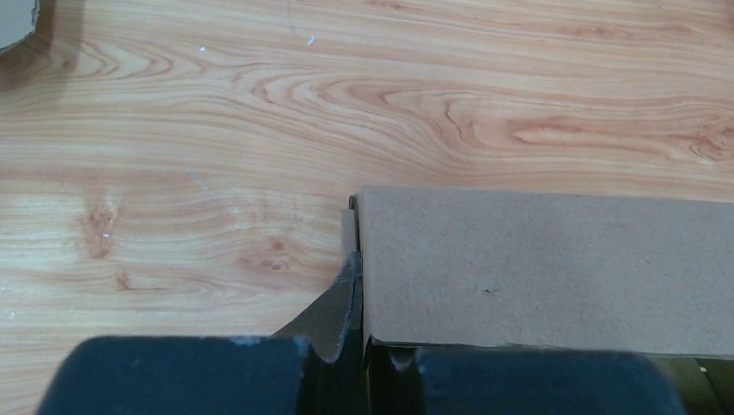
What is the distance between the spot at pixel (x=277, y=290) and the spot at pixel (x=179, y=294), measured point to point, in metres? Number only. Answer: 0.049
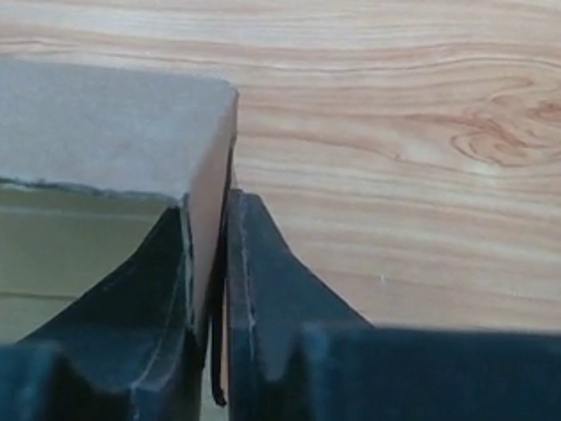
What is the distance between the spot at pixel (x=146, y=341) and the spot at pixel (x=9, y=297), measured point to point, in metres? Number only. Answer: 0.170
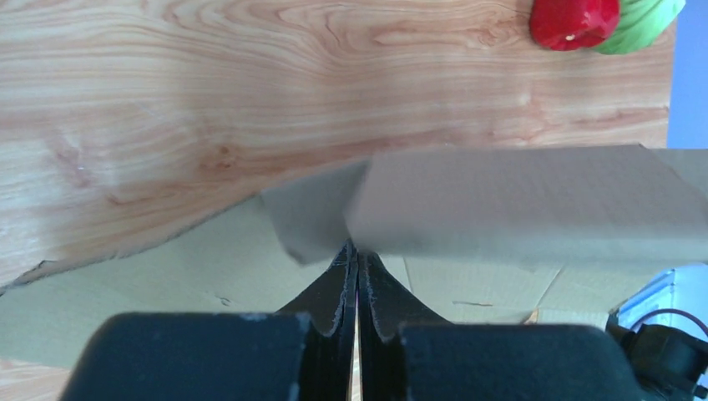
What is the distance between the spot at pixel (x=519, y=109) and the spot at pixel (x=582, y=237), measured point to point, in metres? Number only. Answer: 0.343
